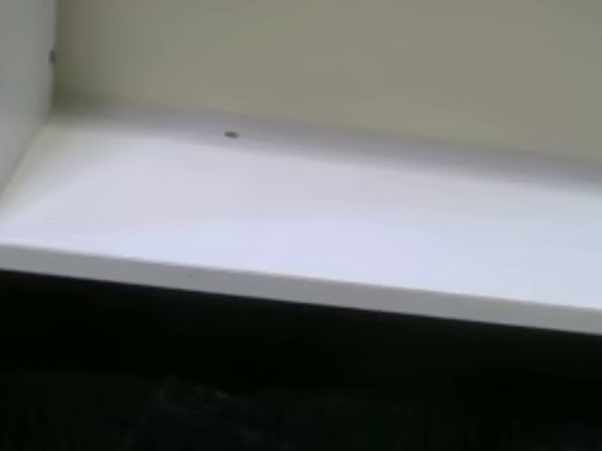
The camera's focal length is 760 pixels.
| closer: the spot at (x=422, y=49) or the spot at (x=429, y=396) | the spot at (x=429, y=396) |
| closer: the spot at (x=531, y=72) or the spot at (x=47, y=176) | the spot at (x=47, y=176) |
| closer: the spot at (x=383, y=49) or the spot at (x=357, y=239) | the spot at (x=357, y=239) |
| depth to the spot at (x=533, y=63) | 481 millimeters |
